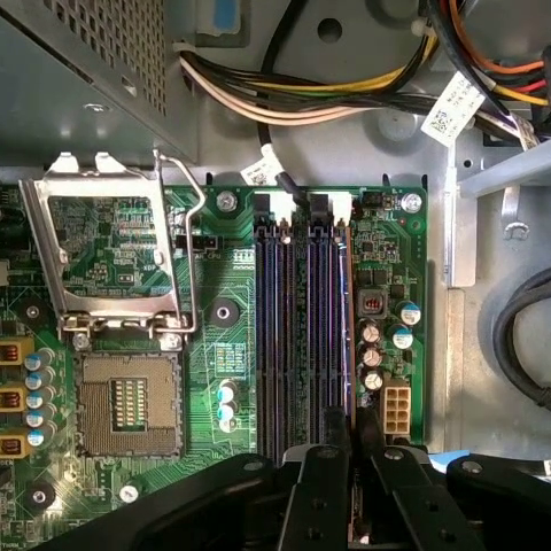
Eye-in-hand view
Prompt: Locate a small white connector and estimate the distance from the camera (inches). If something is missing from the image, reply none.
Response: (396, 404), 6.8 inches

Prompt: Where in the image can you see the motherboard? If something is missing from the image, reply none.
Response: (229, 380)

